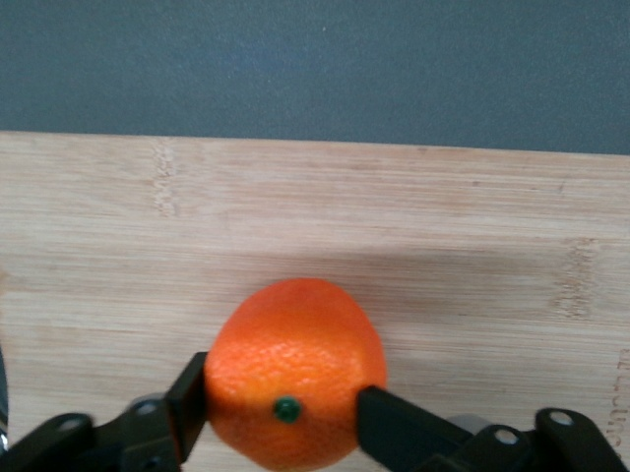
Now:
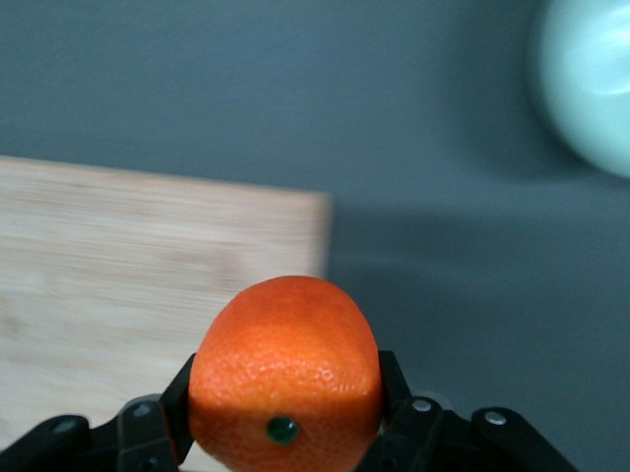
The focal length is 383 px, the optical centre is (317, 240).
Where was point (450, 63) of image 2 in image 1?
out of view
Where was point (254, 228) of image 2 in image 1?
[616, 219]
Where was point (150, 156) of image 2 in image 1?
[450, 129]
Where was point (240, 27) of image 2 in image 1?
out of view
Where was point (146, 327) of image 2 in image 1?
[428, 381]
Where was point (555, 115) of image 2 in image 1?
out of view
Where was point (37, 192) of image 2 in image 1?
[298, 185]
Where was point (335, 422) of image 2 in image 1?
moved
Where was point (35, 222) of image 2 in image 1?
[287, 231]
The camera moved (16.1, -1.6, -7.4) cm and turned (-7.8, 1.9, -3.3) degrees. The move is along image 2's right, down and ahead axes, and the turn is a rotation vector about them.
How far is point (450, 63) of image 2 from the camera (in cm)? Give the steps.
Match in image 1: out of view, so can't triangulate
Depth ≈ 21.4 cm
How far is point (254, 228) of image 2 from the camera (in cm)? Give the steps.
Match in image 1: (616, 219)
Lens distortion: small
Without the rotation = (616, 219) rotated by (7.8, -1.9, 3.3) degrees = (602, 184)
Shift in x = 602 - 254 = 348 px
Pixels from centre = 602 - 317 = 285 px
Depth = (focal length · move right - pixels from centre · move ahead) / shift = (383 · 16.1 - 285 · (-7.4)) / 348 = (6166.3 - (-2109)) / 348 = 8275.3 / 348 = 23.8 cm
